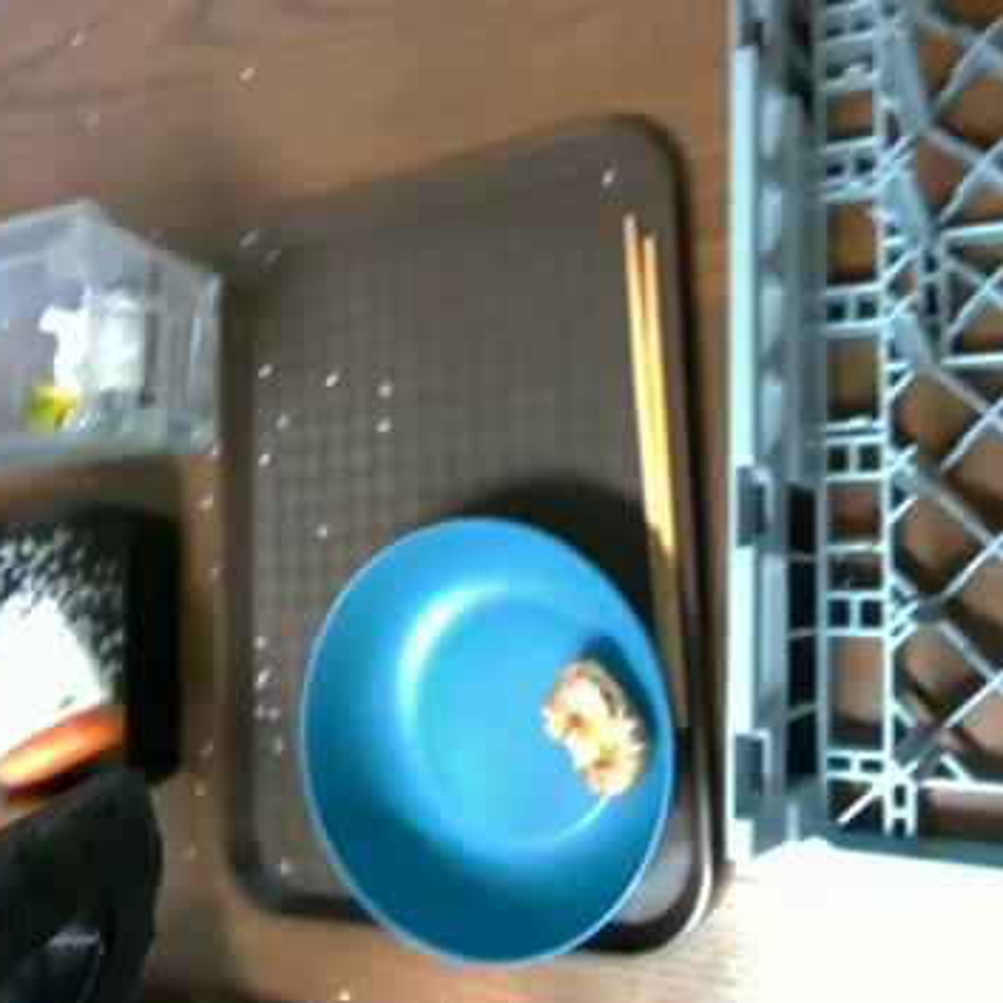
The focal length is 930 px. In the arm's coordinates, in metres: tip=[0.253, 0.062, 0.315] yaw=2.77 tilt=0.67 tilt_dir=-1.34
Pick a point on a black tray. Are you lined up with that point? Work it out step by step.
Black tray: pixel (427, 353)
Spot straight below the gripper: (952, 671)
Gap right in the picture ≈ -0.271 m
Gap up in the picture ≈ 0.165 m
Picture right, in the arm's axes = (cos(yaw), sin(yaw)) = (cos(2.77), sin(2.77)) = (-0.932, 0.363)
Picture up, in the arm's axes = (-sin(yaw), cos(yaw)) = (-0.363, -0.932)
Move = gap right * picture right + gap up * picture up = -0.271 * (-0.932, 0.363) + 0.165 * (-0.363, -0.932) = (0.193, -0.252) m
Target = tip + move = (0.253, 0.062) + (0.193, -0.252) = (0.446, -0.190) m
Length of the move = sqrt(0.193^2 + (-0.252)^2) = 0.317 m
Lined up (within 0.02 m)? 0.317 >= 0.02, so no
